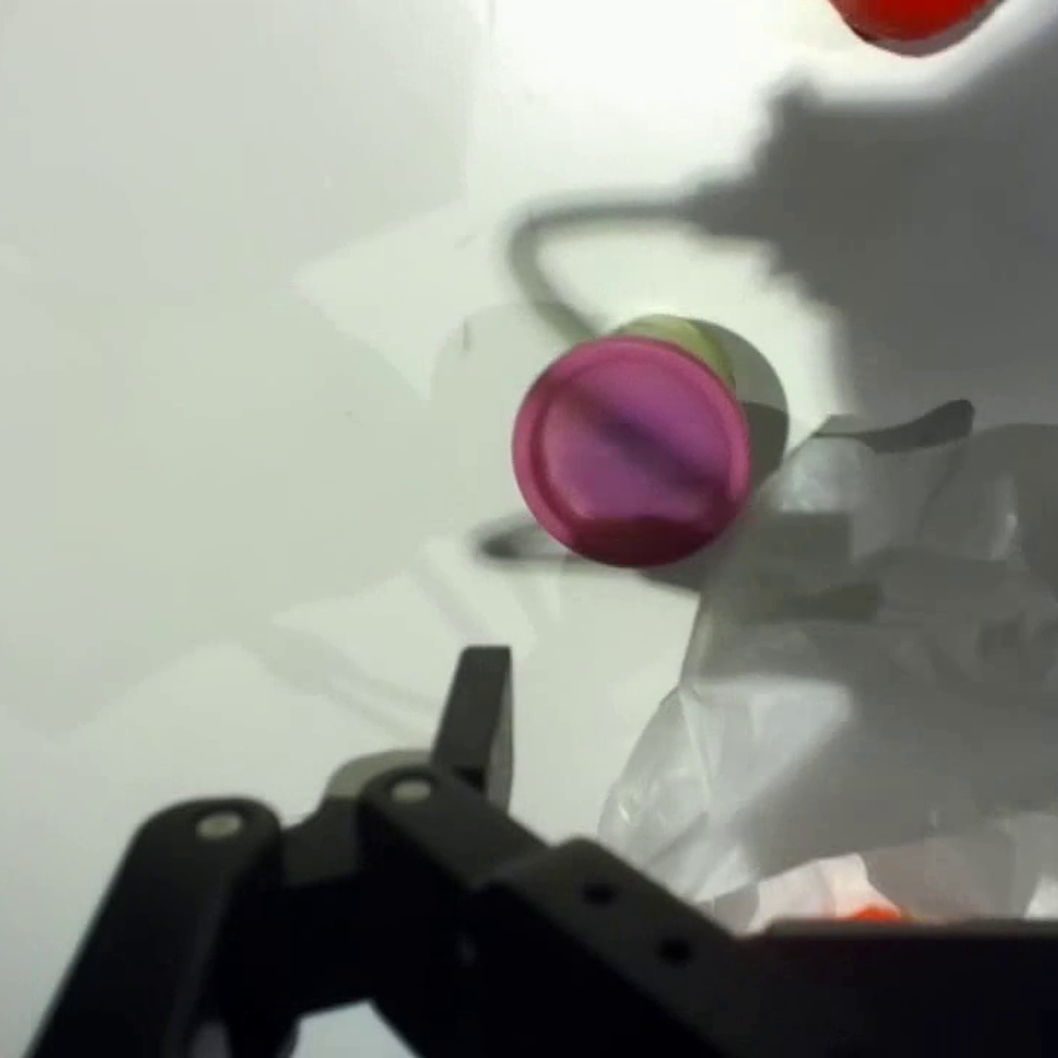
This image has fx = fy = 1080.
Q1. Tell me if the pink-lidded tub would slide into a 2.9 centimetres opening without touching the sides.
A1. No.

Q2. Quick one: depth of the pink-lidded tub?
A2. It's 22.8 centimetres away.

